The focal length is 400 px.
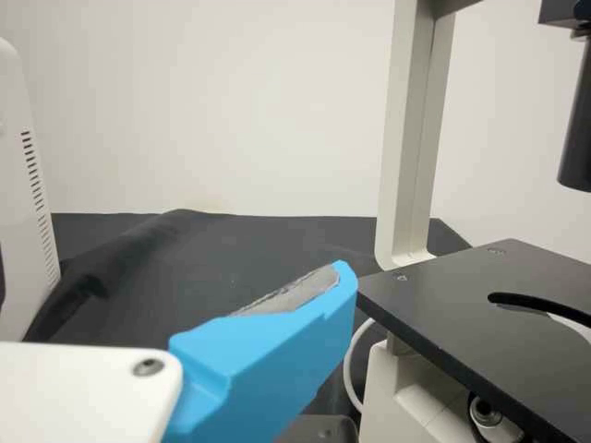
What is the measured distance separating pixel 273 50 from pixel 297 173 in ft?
0.871

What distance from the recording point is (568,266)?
1.089 feet

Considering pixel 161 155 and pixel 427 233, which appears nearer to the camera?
pixel 427 233

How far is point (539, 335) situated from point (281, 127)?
0.729m

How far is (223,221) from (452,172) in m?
0.519

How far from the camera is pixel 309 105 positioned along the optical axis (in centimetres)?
87.0

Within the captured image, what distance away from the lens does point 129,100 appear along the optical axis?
906 millimetres

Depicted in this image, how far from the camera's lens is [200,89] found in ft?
2.897

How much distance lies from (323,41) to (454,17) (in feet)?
1.842

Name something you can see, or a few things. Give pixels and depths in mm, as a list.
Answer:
- pale upright column [411, 129]: 317 mm

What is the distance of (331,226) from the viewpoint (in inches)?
34.77

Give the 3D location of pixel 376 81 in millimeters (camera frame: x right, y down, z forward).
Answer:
(176, -293, 840)

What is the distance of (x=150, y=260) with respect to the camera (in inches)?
29.48

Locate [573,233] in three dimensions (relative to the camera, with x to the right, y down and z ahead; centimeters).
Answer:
(62.6, 2.6, 90.2)

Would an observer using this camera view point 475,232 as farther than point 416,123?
Yes

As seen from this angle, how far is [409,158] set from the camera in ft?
1.063

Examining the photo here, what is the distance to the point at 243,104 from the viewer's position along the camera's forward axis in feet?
2.900

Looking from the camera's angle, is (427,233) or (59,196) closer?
(427,233)
